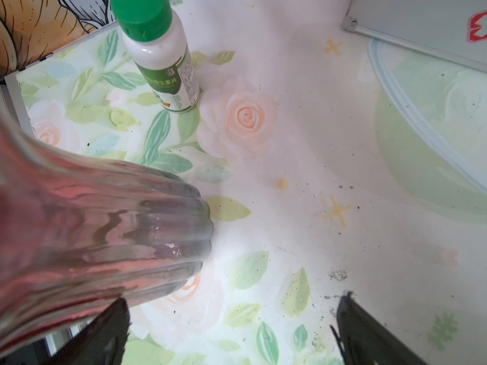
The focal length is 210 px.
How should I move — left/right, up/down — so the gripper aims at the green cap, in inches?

left by 2.6 inches, up by 4.8 inches

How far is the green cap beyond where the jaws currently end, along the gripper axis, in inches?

4.8 inches

